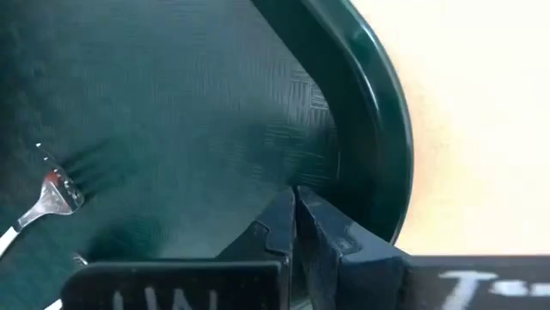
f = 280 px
What depth does the camera see the point at x=435, y=130 at? Roughly is fine. Say it as you would aloud. -> ten centimetres
What depth does the camera see the point at x=530, y=116 at? Roughly is fine. Say it as you would aloud. -> nine centimetres
What depth does the camera see the point at x=510, y=104 at? Roughly is fine. Say it as you would aloud. -> nine centimetres
What depth does the camera see the point at x=440, y=78 at? Roughly is fine. Say it as you would aloud. -> nine centimetres
What depth does the camera see the point at x=542, y=118 at? Roughly is fine. Say it as you would aloud. -> nine centimetres
